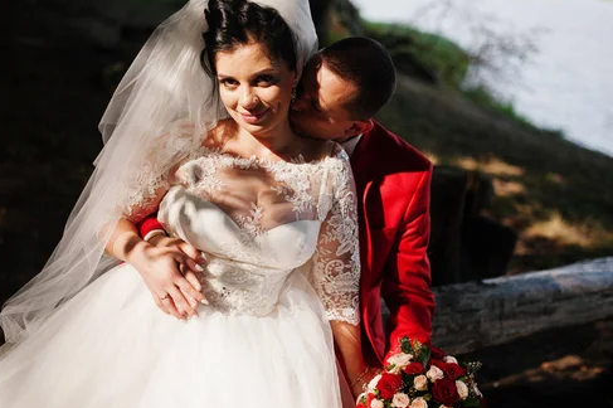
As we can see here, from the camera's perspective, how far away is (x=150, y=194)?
7.29ft

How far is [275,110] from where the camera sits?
83.5 inches

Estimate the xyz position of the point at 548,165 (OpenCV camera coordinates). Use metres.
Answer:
(3.97, -0.63, 10.35)

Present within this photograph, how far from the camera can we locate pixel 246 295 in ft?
7.22

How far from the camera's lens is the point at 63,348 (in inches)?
84.8

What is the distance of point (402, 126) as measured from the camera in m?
10.1

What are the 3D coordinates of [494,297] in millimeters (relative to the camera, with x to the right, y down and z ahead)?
(1038, 519, 3490)

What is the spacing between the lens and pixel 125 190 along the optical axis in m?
2.21

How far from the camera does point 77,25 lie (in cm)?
1168

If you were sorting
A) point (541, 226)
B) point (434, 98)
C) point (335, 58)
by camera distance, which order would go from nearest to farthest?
point (335, 58)
point (541, 226)
point (434, 98)

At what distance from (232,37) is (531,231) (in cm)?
649

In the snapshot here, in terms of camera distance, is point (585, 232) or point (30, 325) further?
point (585, 232)

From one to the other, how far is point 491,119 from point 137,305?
11.3 m

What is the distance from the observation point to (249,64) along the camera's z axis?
201 centimetres

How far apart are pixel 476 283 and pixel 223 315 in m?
1.83

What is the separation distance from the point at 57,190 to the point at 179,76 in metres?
4.19

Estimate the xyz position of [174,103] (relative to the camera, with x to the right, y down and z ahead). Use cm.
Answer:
(-48, -36, 223)

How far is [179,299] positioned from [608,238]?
7198 mm

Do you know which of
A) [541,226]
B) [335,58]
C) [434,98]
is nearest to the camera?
[335,58]

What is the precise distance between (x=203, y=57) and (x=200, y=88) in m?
0.13

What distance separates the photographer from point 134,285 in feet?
7.44

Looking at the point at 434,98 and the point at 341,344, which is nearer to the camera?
the point at 341,344

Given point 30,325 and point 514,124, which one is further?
point 514,124
